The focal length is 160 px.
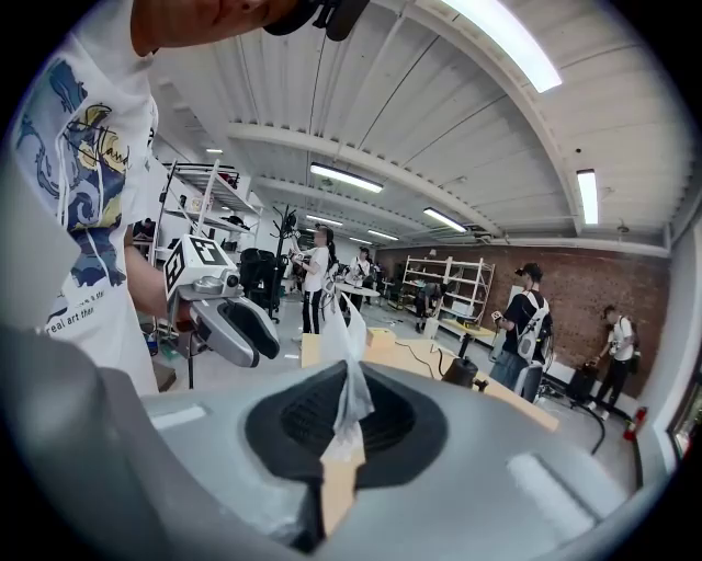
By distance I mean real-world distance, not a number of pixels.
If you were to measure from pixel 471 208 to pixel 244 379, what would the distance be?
4.431 m

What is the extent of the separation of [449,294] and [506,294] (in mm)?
1378

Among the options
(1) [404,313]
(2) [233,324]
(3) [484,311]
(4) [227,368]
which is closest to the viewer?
(2) [233,324]

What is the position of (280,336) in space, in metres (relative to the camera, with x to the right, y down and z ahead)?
(-1.043, 0.825, 2.195)

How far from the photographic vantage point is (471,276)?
12.360 feet

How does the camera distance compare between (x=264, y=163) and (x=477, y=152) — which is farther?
(x=264, y=163)

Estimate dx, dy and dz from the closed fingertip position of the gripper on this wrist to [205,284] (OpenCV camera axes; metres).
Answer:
(-0.171, -0.048, 0.054)

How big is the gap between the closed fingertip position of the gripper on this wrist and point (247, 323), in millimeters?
161

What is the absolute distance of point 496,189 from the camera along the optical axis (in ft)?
6.229

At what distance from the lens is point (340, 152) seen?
196.5 centimetres

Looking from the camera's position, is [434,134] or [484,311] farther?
[484,311]

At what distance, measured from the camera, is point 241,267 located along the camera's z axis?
57.84 inches

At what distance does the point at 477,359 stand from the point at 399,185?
11.771 ft

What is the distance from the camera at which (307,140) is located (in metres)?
1.813

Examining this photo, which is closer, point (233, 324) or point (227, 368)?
point (233, 324)

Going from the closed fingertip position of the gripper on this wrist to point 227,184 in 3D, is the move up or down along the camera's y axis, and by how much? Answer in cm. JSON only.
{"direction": "up", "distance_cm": 113.9}

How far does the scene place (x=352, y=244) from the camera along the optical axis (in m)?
5.206

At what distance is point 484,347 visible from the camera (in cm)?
301.4

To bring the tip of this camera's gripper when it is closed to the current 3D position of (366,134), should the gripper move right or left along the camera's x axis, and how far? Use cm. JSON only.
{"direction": "right", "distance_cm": 18.6}

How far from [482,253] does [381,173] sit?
3.379 m

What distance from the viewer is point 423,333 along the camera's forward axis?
11.180 feet

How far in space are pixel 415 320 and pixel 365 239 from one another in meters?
2.962

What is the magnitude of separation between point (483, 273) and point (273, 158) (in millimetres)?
5232

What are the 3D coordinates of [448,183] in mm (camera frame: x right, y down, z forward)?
(1584, -1604, 2290)

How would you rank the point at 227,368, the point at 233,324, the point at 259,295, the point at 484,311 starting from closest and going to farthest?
the point at 233,324 → the point at 227,368 → the point at 259,295 → the point at 484,311

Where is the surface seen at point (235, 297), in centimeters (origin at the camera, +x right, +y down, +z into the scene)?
(-16.8, 2.5, 20.6)

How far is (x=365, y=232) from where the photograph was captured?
5.235m
